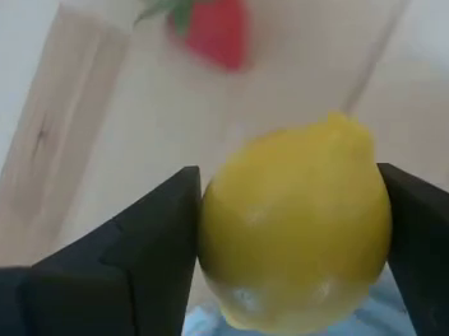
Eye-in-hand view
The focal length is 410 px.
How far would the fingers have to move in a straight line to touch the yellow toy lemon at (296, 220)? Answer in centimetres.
3 cm

